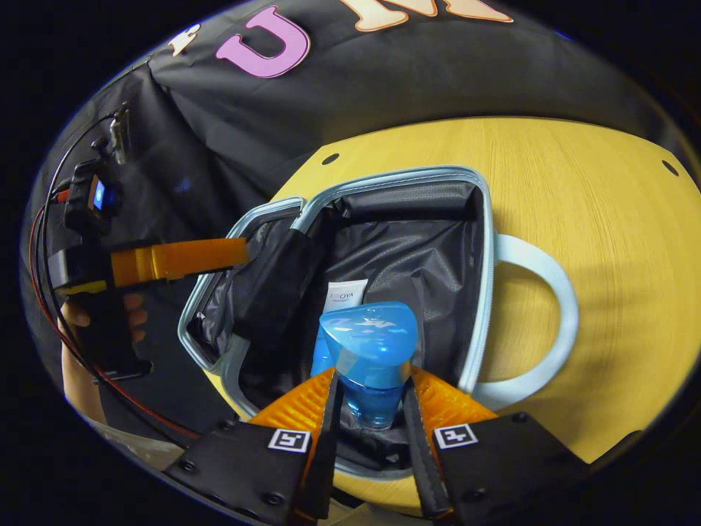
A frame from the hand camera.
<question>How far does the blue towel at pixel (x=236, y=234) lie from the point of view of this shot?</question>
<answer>I can't spot any blue towel.</answer>
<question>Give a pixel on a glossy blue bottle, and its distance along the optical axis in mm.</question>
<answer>(x=367, y=359), 86 mm</answer>
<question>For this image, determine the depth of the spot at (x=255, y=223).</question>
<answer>427 mm or so.</answer>
